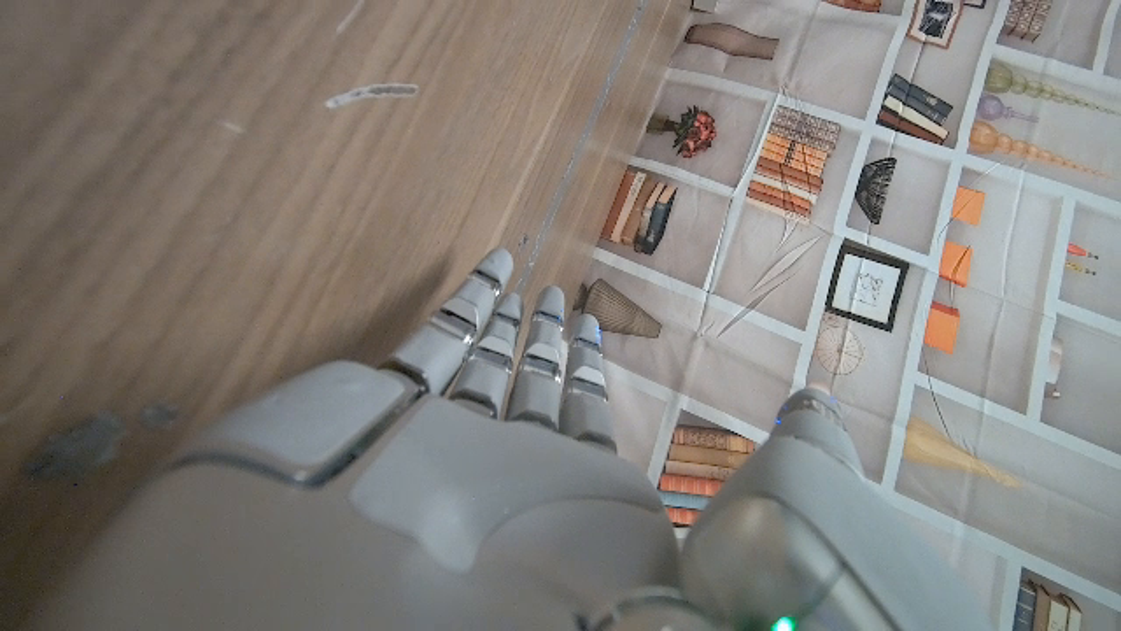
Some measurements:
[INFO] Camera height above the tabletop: 95 millimeters.
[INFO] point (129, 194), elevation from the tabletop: 0 millimeters.
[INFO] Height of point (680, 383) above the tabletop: 185 millimeters.
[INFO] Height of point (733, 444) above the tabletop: 277 millimeters.
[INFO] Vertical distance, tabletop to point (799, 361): 333 millimeters.
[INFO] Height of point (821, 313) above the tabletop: 345 millimeters.
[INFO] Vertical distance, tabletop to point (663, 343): 145 millimeters.
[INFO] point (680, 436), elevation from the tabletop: 207 millimeters.
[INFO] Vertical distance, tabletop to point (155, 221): 0 millimeters.
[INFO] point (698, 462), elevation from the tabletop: 239 millimeters.
